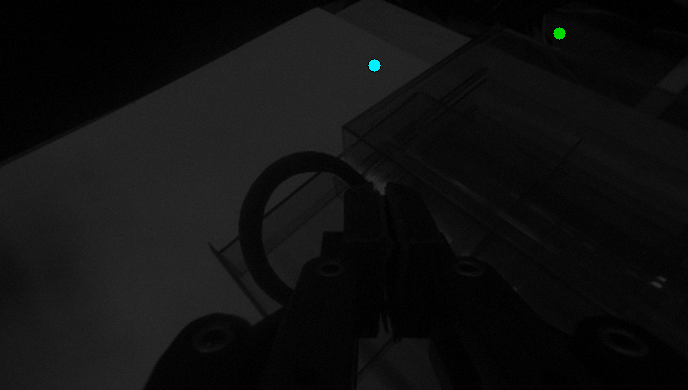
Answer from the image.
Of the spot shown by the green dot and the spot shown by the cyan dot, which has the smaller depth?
Going with the spot shown by the cyan dot.
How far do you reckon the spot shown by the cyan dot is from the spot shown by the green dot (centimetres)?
~152 centimetres
